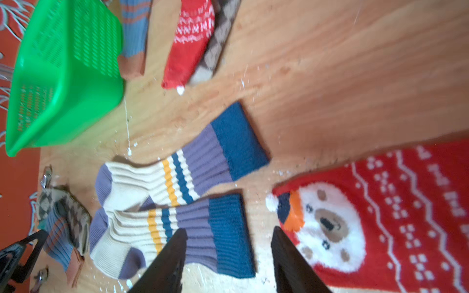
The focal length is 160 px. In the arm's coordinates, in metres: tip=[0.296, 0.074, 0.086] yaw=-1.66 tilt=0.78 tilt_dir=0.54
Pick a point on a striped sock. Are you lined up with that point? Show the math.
Striped sock: pixel (225, 153)
Spot straight below the gripper: (270, 209)
Offset right in the image ≈ -0.049 m
Offset up in the image ≈ 0.054 m
Image right, in the arm's axes = (cos(yaw), sin(yaw)) = (cos(-1.66), sin(-1.66)) = (-0.089, -0.996)
Image up, in the arm's axes = (-sin(yaw), cos(yaw)) = (0.996, -0.089)
Move = offset right × image right + offset up × image up = -0.049 × (-0.089, -0.996) + 0.054 × (0.996, -0.089) = (0.058, 0.044) m
Goal = tip + move = (0.296, 0.074) + (0.058, 0.044) = (0.354, 0.118) m
Length of the move = √(0.058² + 0.044²) = 0.073 m
Lined up (within 0.02 m)? 0.073 ≥ 0.02, so no
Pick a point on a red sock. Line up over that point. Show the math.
Red sock: pixel (196, 25)
Spot straight below the gripper: (270, 209)
Offset right in the image ≈ -0.087 m
Offset up in the image ≈ 0.213 m
Image right, in the arm's axes = (cos(yaw), sin(yaw)) = (cos(-1.66), sin(-1.66)) = (-0.089, -0.996)
Image up, in the arm's axes = (-sin(yaw), cos(yaw)) = (0.996, -0.089)
Move = offset right × image right + offset up × image up = -0.087 × (-0.089, -0.996) + 0.213 × (0.996, -0.089) = (0.220, 0.068) m
Goal = tip + move = (0.296, 0.074) + (0.220, 0.068) = (0.516, 0.142) m
Length of the move = √(0.220² + 0.068²) = 0.230 m
Lined up to begin with (within 0.02 m)? 0.230 ≥ 0.02, so no
